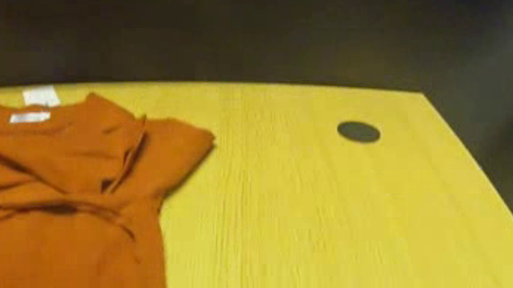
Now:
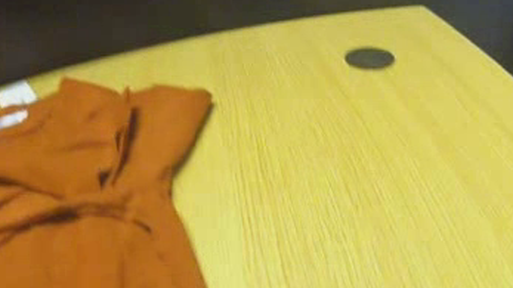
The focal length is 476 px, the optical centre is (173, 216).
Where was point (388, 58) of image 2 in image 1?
[375, 134]
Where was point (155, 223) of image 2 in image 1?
[139, 232]
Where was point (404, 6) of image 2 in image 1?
[402, 90]
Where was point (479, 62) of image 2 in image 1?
[456, 151]
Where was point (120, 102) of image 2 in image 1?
[135, 125]
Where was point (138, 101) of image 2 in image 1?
[150, 127]
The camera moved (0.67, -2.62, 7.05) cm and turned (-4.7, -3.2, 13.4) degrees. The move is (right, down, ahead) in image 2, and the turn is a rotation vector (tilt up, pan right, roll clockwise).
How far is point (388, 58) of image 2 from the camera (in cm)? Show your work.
Match in image 1: (375, 134)
Lens distortion: too large to triangulate
Estimated depth ~ 54.6 cm
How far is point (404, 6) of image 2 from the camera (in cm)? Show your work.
Match in image 1: (402, 90)
Lens distortion: too large to triangulate
Estimated depth ~ 60.8 cm
